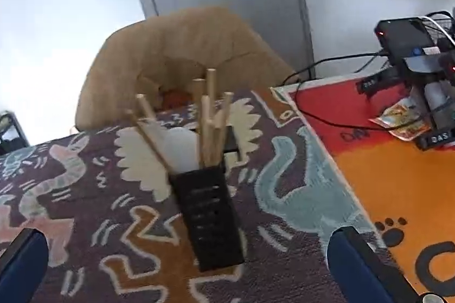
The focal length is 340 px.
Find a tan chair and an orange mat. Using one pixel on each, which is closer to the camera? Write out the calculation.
Tan chair: at (183, 55), depth ~ 80.8 cm
Orange mat: at (448, 213), depth ~ 27.9 cm
Depths: 27.9 < 80.8
Closer: orange mat
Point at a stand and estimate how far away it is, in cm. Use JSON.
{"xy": [454, 82], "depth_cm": 28.8}
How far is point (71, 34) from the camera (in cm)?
176.0
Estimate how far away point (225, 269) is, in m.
0.313
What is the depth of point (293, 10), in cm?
172.5
